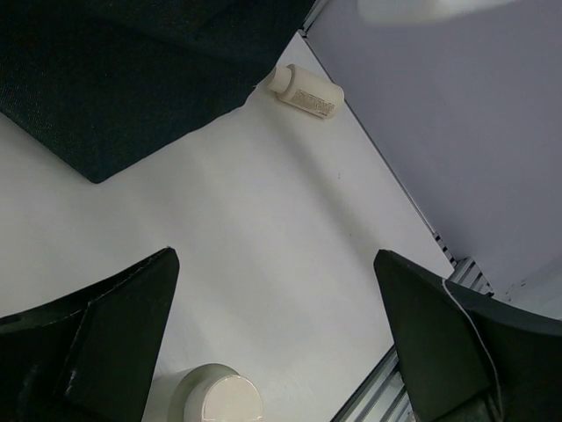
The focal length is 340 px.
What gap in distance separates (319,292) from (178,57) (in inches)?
14.43

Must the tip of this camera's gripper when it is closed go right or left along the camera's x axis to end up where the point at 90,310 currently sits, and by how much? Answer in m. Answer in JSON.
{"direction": "left", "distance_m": 0.045}

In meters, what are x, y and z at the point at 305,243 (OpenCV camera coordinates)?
(0.036, 0.047, 0.547)

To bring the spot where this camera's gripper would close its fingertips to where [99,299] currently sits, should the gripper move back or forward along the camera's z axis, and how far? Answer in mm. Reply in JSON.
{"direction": "back", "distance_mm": 60}

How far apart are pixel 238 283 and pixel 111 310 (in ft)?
1.20

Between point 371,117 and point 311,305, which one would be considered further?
point 371,117

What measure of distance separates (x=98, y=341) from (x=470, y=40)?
818 mm

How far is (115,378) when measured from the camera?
0.09m

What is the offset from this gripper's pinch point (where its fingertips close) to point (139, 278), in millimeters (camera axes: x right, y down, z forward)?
(-44, 1, -41)

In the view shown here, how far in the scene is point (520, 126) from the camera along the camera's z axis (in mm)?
666

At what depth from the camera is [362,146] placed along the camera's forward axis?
30.19 inches

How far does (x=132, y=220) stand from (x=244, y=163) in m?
0.20

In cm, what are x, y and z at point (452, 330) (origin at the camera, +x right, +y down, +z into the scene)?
(4.2, 2.9, 8.4)

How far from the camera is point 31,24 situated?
0.826ft

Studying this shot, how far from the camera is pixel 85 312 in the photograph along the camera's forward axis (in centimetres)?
8.0

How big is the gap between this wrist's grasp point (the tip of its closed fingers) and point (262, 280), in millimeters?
335

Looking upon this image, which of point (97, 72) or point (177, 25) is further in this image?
point (97, 72)

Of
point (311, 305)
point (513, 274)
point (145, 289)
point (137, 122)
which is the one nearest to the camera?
point (145, 289)

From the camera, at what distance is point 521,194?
70.2 centimetres

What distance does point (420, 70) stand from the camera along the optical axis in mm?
754

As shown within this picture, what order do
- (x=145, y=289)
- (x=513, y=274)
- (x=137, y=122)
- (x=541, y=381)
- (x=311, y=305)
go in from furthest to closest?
(x=513, y=274) > (x=311, y=305) > (x=137, y=122) > (x=145, y=289) > (x=541, y=381)

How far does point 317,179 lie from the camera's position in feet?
2.07

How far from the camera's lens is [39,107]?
0.31 m

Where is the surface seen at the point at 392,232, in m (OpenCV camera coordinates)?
(0.223, 0.037, 0.689)

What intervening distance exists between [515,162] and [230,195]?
587 millimetres

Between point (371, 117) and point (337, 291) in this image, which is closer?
point (337, 291)

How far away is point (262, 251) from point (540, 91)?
1.954 ft
